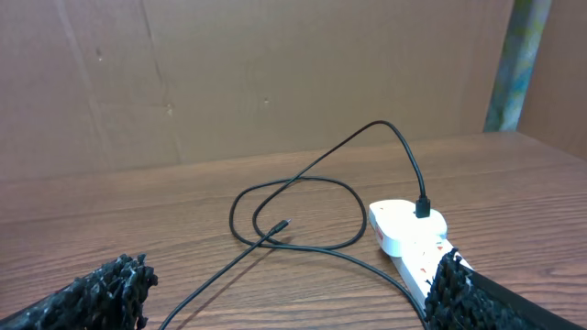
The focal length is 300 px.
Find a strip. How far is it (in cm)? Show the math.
Location: (414, 233)
Edge pixels: (392, 261), (447, 226)
Span in pixels = √((447 − 392)² + (261 − 226)²) = 65 px
Actual span ≈ 6.7 cm
Distance = focal length × actual span ÷ span in pixels = 300 × 6.7 ÷ 65 = 30.9 cm
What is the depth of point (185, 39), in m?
0.535
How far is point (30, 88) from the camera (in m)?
0.550
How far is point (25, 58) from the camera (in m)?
0.529
